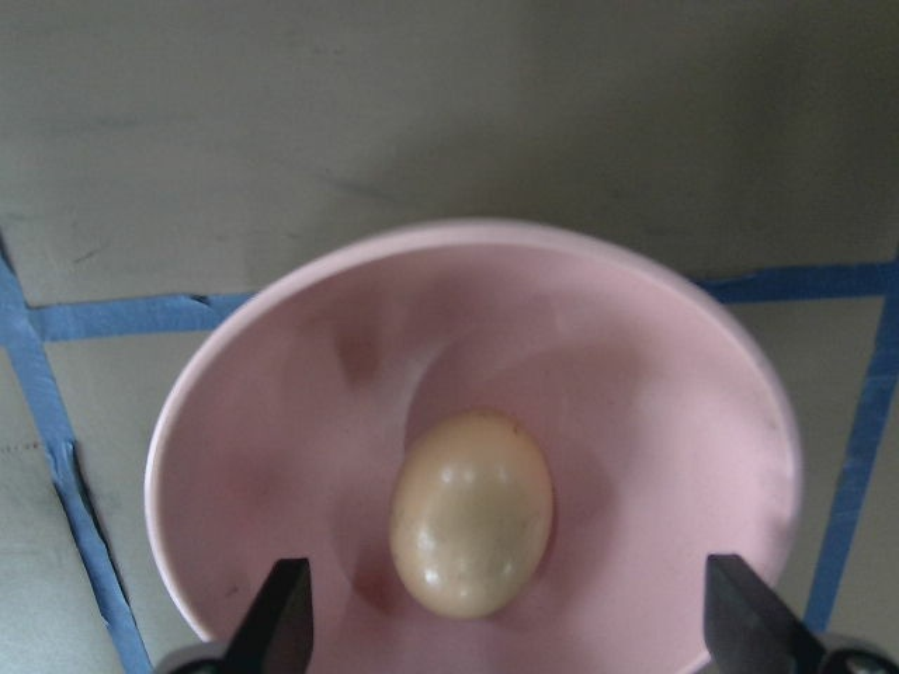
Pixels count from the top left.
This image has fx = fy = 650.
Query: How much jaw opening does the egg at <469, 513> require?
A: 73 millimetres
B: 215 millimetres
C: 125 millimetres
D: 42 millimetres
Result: D
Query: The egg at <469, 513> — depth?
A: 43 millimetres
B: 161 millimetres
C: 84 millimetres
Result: B
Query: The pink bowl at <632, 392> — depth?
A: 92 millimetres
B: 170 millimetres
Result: B
